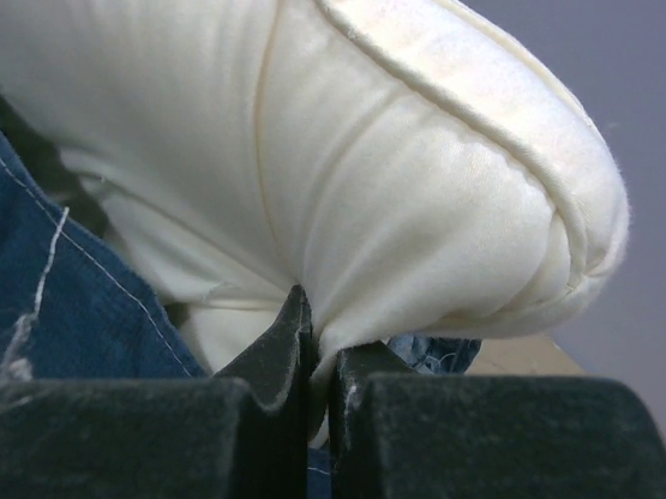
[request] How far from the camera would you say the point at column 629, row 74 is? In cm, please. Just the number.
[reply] 46.4
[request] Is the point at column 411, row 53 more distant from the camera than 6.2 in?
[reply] No
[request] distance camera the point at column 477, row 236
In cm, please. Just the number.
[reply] 8.5
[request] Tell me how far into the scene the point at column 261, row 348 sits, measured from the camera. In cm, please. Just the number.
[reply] 9.4
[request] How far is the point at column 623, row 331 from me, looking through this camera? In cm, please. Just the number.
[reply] 58.4
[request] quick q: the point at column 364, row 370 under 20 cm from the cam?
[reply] Yes
